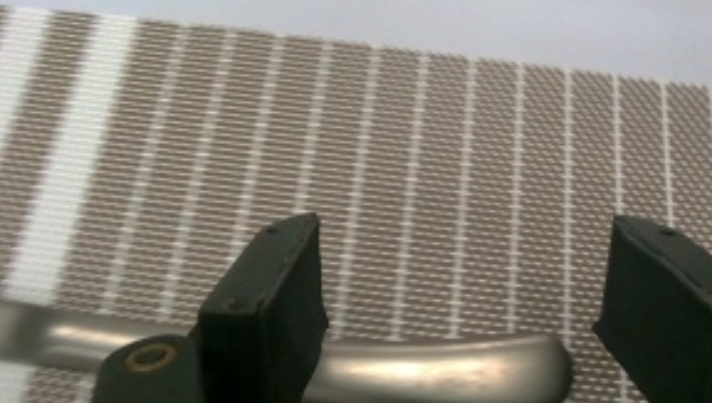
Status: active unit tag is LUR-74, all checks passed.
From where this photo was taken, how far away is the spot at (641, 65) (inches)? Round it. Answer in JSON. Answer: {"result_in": 5}
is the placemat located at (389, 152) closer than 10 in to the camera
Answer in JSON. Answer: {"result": true}
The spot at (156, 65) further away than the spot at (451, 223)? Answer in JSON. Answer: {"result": true}
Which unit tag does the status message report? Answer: LUR-74
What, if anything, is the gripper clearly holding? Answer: Nothing clearly held; its jaws are open.
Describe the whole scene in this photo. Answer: Two dark gripper jaws reach in over a woven brown and white striped mat. A shiny metal piece with a rounded end lies across the mat near the jaws. Beyond the mat is a plain pale surface.
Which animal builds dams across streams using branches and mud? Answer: The beaver
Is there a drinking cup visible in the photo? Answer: No, there isn't.
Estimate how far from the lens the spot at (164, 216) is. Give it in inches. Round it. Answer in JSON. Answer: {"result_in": 5}
